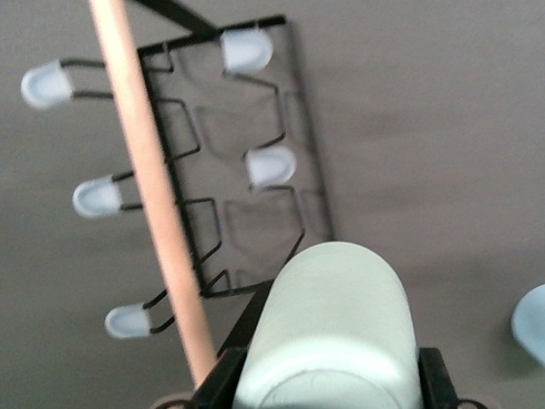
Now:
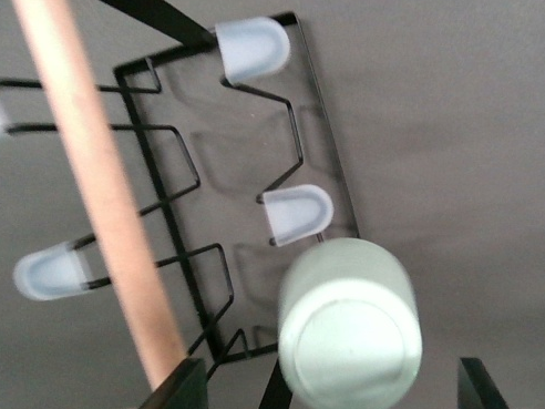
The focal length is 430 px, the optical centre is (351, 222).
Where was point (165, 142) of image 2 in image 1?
[174, 112]
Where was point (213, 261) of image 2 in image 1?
[206, 211]
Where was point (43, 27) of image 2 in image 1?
[112, 31]
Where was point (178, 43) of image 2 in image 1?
[190, 32]
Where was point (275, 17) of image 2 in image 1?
[268, 20]
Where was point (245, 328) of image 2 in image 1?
[229, 270]
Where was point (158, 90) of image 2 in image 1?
[171, 69]
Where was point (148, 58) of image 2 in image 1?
[165, 43]
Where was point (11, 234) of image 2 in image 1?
[41, 178]
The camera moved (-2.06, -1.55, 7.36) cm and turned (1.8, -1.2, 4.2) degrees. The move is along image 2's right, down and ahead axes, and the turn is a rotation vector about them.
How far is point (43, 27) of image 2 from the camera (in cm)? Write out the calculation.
Match in image 1: (112, 31)
Lens distortion: small
With the camera's turn undone = (112, 31) rotated by (-1.8, 1.2, -4.2) degrees = (114, 66)
Parallax in x = 114 - 43 = 71 px
Pixels from centre = 114 - 351 = -237 px
Depth = (focal length · move right - pixels from centre · move ahead) / parallax = (430 · (-2.06) - (-237) · 7.36) / 71 = (-885.8 - (-1744.32)) / 71 = 858.52 / 71 = 12.1 cm
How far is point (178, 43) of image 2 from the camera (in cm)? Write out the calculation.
Match in image 1: (190, 32)
Lens distortion: small
With the camera's turn undone = (190, 32) rotated by (-1.8, 1.2, -4.2) degrees = (189, 61)
Parallax in y = 61 - 43 = 18 px
Pixels from centre = 61 - 222 = -161 px
Depth = (focal length · move down - pixels from centre · move ahead) / parallax = (430 · (-1.55) - (-161) · 7.36) / 18 = (-666.5 - (-1184.96)) / 18 = 518.46 / 18 = 28.8 cm
